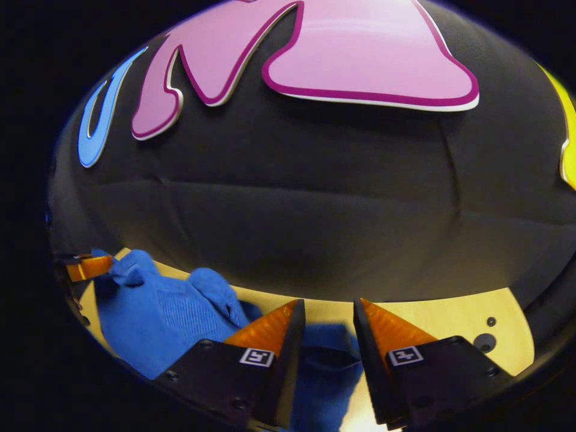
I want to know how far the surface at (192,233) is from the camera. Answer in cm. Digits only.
24.2
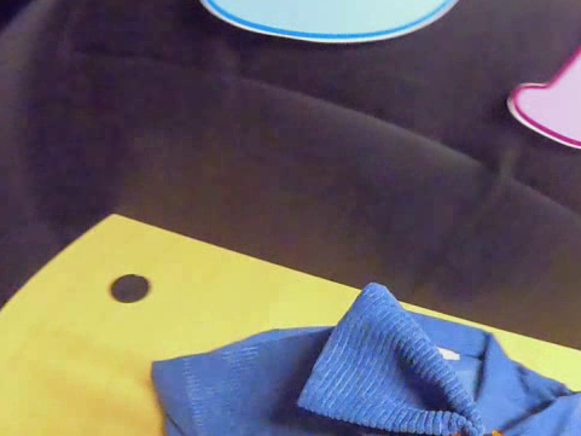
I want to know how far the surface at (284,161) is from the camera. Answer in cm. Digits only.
43.8
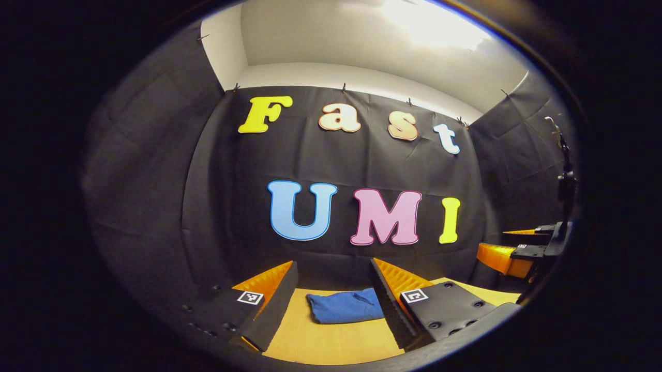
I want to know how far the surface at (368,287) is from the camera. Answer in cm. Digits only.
71.9
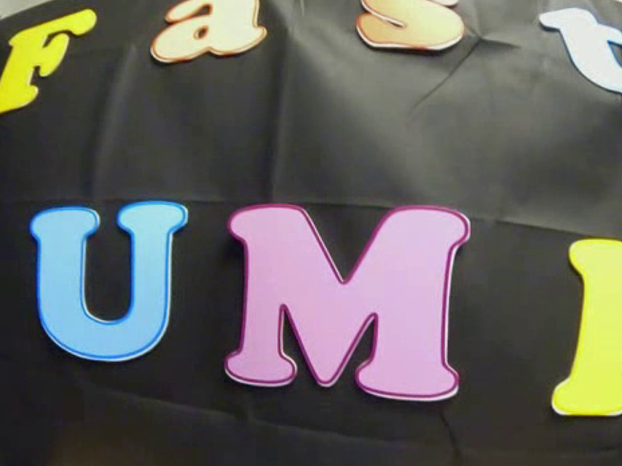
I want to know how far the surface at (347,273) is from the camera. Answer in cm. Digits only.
60.2
